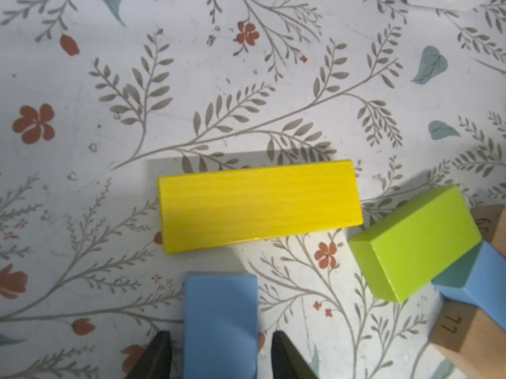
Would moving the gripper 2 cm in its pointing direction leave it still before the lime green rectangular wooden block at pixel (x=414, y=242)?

yes

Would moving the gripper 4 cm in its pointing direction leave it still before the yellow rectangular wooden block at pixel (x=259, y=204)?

no

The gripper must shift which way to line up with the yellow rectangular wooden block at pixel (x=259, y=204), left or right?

right

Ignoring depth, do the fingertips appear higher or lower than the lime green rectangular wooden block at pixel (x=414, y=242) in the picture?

lower

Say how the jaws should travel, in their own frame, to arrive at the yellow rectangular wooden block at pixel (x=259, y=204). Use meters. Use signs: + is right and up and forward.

+0.017, +0.044, +0.027

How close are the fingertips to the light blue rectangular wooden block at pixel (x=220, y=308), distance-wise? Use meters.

0.015

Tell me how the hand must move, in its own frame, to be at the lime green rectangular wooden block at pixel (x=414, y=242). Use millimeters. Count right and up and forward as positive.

+93, +24, +30

